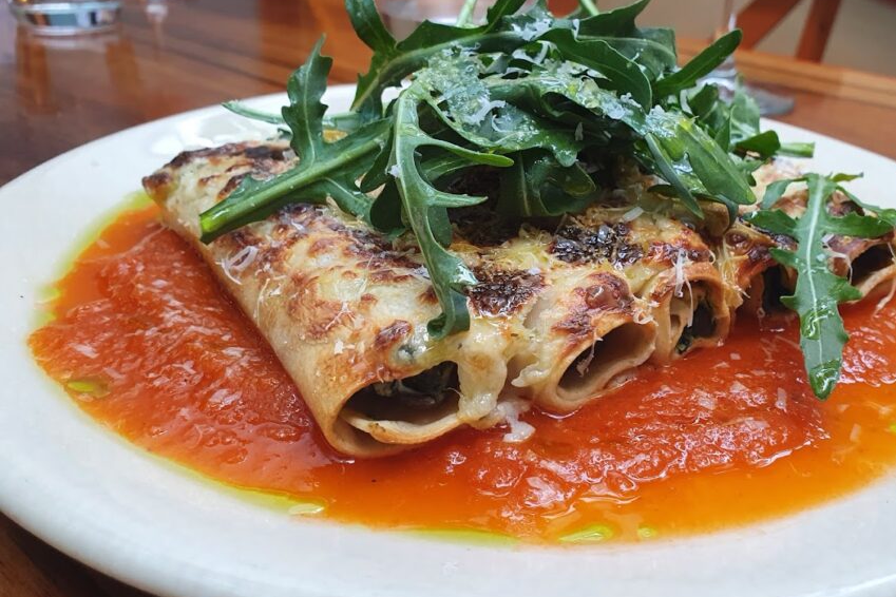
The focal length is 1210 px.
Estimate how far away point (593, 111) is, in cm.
28.9
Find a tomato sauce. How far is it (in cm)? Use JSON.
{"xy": [483, 481], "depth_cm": 25.2}
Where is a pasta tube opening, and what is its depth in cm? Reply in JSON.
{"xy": [604, 362], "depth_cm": 28.9}
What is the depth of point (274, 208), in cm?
29.8
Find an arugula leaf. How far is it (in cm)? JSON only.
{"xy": [435, 209], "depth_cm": 26.8}
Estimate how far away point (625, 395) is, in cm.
28.5
